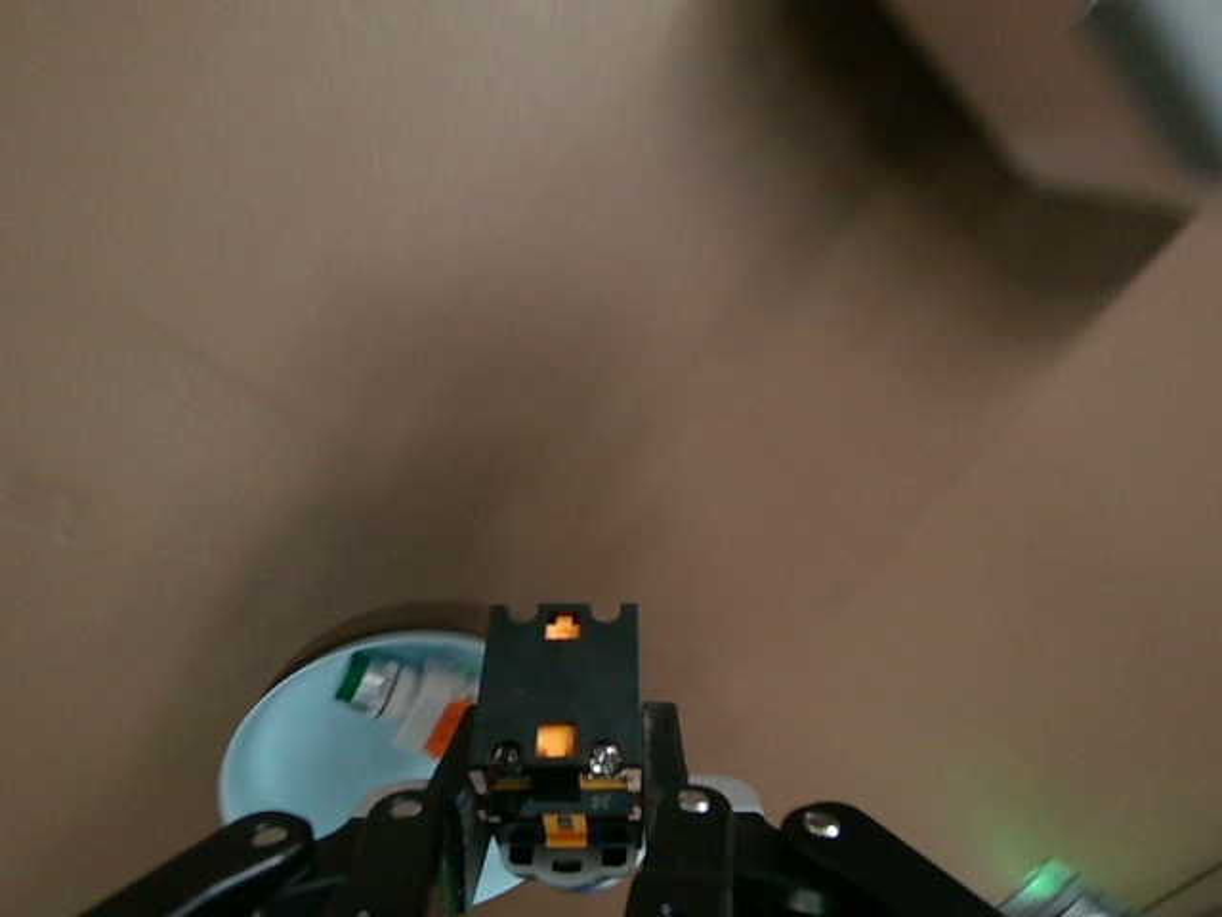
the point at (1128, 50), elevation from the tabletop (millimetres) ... 149
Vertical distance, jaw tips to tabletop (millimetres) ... 196
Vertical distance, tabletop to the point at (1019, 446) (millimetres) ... 0
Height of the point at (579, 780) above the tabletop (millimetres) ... 234
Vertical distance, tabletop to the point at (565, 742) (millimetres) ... 229
